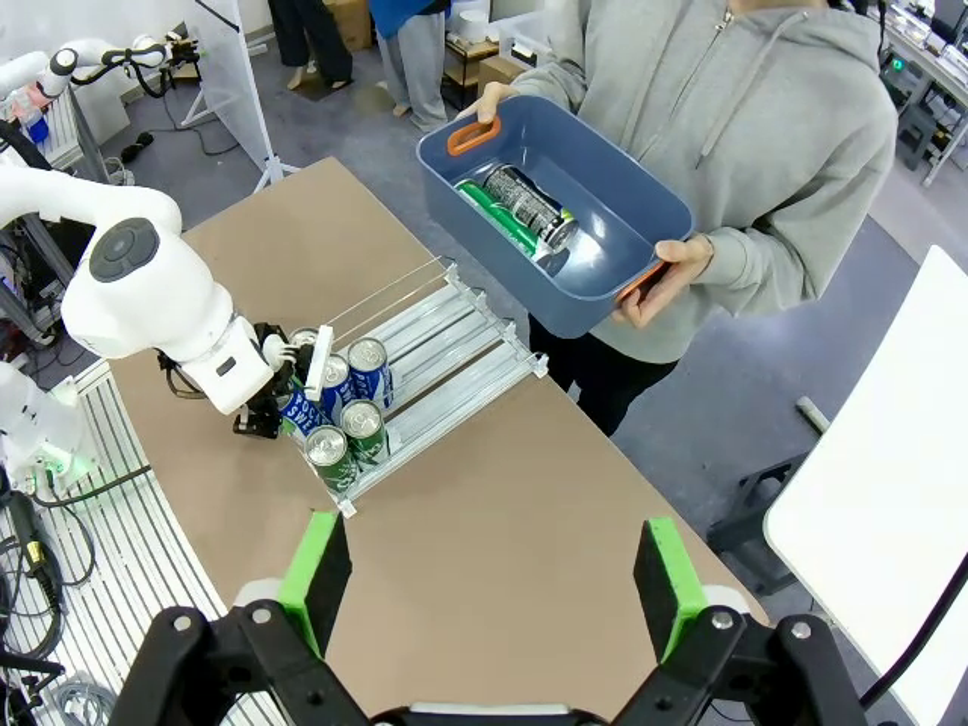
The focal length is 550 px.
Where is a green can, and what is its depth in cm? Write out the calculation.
Position in the image: (365, 427)
Edge pixels: (349, 438), (384, 426)
Size in the image = √((384 - 349)² + (438 - 426)²) = 37 px
True size ≈ 4.6 cm
Distance = focal length · true size / size in the image = 550 · 4.6 / 37 = 68.4 cm
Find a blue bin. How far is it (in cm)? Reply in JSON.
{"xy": [623, 210], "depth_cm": 63.1}
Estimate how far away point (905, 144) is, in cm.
286.1
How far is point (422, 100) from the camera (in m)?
2.270
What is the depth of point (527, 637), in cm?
66.5
